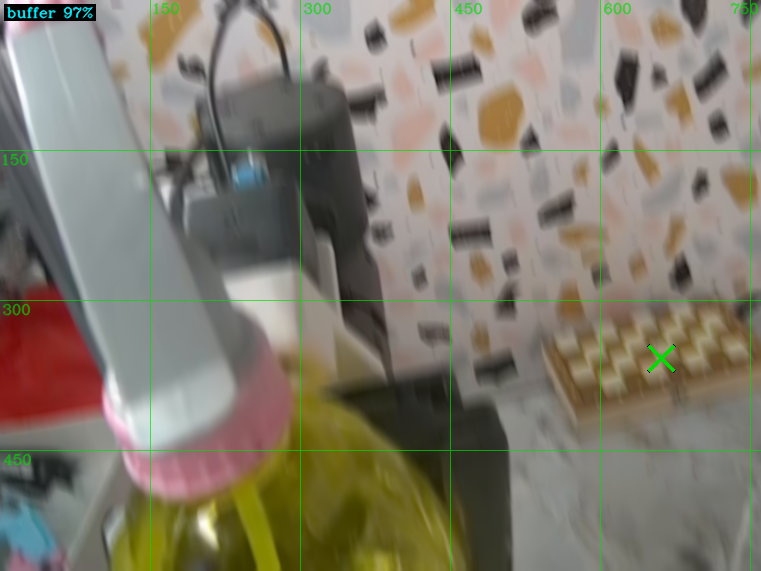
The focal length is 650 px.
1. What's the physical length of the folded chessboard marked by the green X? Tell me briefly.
Around 24.6 centimetres long.
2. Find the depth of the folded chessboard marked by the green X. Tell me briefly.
Roughly 76.5 centimetres.
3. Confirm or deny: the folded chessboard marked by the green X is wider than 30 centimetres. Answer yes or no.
no
